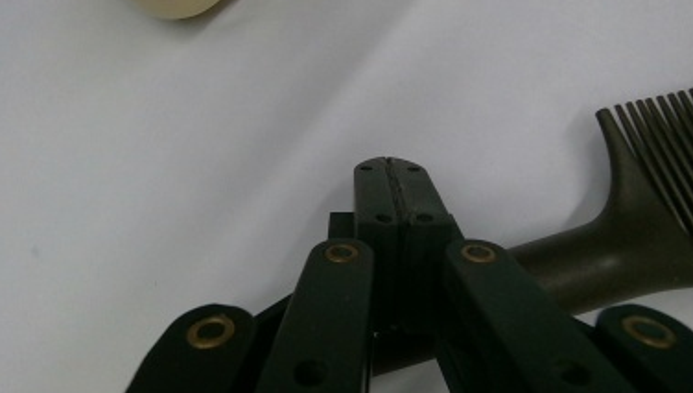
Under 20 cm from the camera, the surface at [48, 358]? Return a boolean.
True
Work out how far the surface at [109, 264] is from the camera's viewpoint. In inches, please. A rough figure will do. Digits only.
5
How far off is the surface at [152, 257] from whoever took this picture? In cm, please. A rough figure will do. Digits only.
12
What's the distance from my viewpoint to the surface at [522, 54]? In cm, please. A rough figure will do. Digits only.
11
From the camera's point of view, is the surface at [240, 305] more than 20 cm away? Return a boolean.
False
